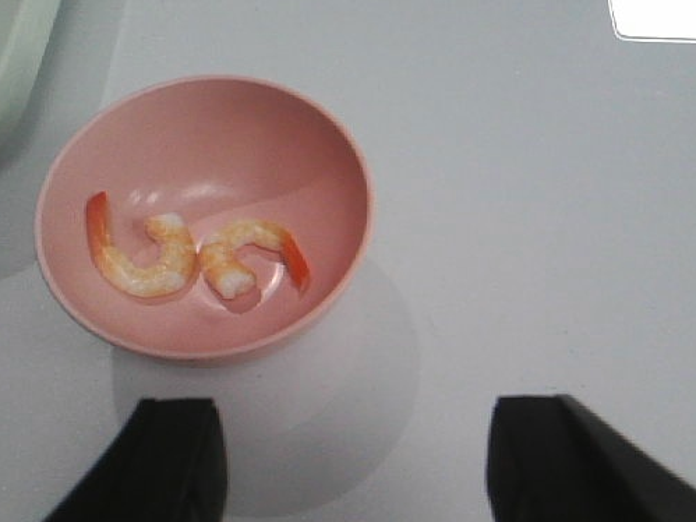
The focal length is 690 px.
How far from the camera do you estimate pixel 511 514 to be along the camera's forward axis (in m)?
0.10

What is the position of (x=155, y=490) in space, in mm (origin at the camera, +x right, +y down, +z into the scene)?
(-25, 29, 88)

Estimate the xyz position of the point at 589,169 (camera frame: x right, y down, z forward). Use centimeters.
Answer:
(12.6, -4.8, 36.3)

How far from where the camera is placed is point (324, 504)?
11.03 inches

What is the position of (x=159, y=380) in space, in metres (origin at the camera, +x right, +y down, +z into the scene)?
(-0.083, 0.053, 0.304)

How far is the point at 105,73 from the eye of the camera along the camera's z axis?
0.39 metres

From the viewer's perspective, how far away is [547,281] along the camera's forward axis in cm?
33.1

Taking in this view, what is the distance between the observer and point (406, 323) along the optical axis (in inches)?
12.55

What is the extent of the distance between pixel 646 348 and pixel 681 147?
0.402 ft

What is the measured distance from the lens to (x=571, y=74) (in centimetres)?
39.5

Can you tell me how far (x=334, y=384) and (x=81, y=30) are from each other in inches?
10.24

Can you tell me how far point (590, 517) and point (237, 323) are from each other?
0.24 metres

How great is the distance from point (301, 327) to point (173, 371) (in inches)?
3.35

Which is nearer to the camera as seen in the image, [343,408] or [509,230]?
[343,408]

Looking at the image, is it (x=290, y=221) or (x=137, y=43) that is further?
(x=137, y=43)

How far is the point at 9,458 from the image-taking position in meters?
0.29

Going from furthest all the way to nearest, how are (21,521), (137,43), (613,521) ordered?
(137,43) > (21,521) > (613,521)

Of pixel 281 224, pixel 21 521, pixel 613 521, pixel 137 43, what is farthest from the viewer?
pixel 137 43

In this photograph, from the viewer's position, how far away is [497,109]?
1.251 feet

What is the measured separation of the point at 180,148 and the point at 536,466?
26.3cm

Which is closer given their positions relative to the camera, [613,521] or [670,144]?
[613,521]

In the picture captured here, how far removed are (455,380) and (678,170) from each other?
17.0 centimetres

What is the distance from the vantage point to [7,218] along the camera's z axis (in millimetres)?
341
